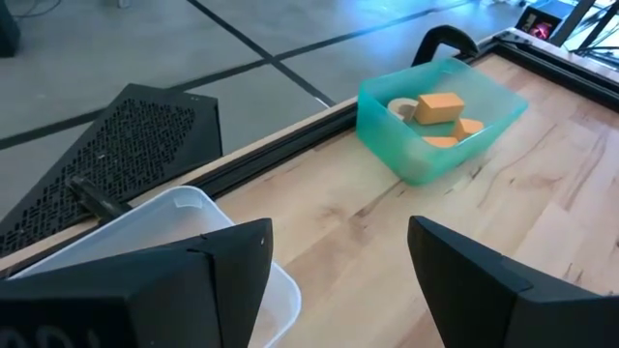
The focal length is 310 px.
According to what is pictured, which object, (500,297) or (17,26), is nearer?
(500,297)

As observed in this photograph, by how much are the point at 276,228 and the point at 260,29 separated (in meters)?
2.432

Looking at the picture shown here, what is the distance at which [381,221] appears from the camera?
31.5cm

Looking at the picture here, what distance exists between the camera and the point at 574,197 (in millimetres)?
376

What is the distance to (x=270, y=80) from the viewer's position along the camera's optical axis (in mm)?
1937

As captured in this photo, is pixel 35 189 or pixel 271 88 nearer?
pixel 35 189

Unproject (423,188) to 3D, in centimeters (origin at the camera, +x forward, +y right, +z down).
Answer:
(35.3, 12.5, 1.2)

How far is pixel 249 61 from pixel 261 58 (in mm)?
92

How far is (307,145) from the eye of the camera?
14.38 inches

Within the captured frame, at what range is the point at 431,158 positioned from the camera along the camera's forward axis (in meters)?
0.310

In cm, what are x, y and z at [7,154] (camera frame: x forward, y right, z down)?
(130.8, -128.7, -9.7)

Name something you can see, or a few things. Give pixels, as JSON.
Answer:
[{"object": "clear bin", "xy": [184, 208]}]

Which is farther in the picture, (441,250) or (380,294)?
(380,294)

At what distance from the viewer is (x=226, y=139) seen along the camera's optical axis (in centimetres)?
154.2

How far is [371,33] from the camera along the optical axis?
102.34 inches

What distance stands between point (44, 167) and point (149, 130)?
3.026 feet

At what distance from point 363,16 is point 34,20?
2.445 m

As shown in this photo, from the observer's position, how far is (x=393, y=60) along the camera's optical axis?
2.338 meters
